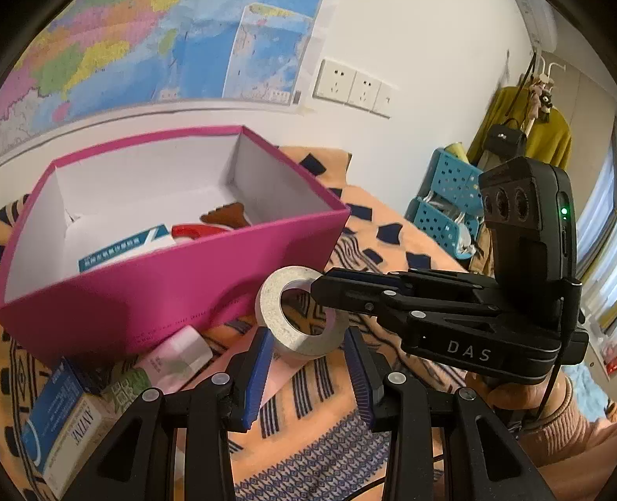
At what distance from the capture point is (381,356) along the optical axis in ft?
0.29

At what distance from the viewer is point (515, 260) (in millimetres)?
101

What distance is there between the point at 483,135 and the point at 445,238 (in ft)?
2.01

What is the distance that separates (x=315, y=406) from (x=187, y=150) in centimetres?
34.8

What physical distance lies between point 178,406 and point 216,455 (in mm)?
29

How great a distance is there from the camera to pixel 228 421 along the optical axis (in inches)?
2.35

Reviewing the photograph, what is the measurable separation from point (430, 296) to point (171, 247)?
0.17m

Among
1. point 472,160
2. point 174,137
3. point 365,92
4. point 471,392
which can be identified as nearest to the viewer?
point 471,392

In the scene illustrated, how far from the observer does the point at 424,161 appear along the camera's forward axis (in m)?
0.75

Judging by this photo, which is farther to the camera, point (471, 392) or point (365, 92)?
point (365, 92)

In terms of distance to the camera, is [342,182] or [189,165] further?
[342,182]

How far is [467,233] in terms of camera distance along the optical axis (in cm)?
83.7

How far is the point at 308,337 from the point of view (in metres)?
0.13

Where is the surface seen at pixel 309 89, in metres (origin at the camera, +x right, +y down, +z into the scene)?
(0.002, -0.314, 0.391)

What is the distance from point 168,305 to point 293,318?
0.12 metres

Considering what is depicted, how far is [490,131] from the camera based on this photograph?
2.554ft

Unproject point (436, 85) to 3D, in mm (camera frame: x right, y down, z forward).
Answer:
(385, -514, 529)

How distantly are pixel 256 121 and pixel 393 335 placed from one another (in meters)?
0.40

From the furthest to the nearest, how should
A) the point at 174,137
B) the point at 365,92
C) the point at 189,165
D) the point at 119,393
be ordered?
the point at 365,92, the point at 189,165, the point at 174,137, the point at 119,393

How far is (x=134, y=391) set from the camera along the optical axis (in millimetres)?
111

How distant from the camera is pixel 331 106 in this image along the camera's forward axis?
0.44 metres

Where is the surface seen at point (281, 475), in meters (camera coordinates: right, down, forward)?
(-0.019, 0.157, 0.113)

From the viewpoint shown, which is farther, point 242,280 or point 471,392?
point 242,280
